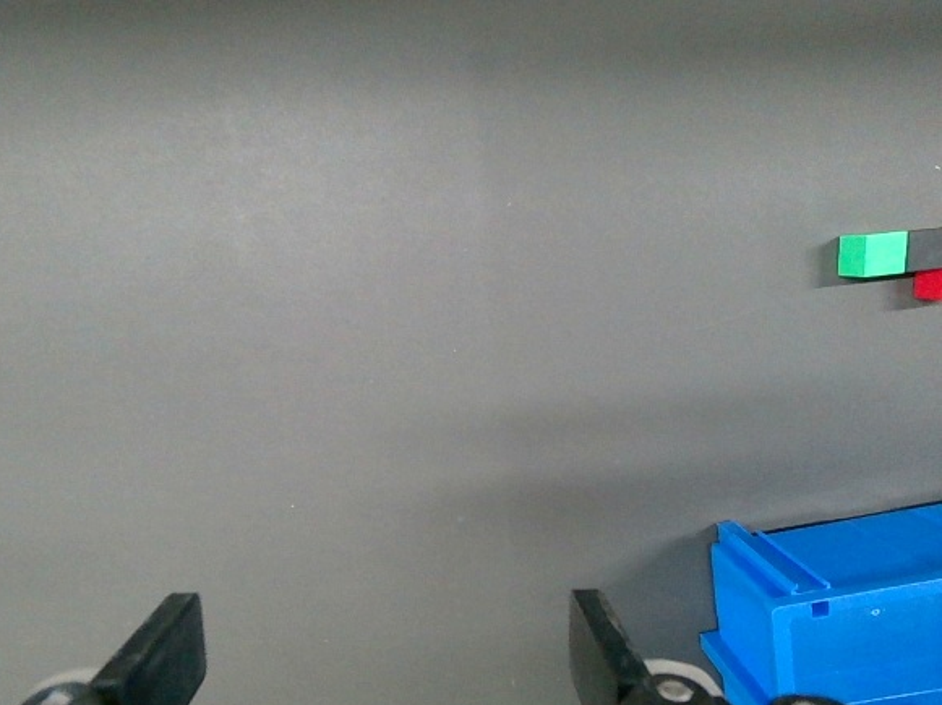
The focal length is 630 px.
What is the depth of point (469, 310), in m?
0.561
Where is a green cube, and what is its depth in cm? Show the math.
Pixel: (874, 255)
Endpoints: (873, 234), (873, 276)
Size in pixels = 276 - 234 = 42 px
Real size ~ 3.5 cm
Distance from the camera = focal length * real size / size in pixels = 630 * 3.5 / 42 = 52.5 cm
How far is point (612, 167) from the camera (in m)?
0.537
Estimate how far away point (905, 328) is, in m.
0.568
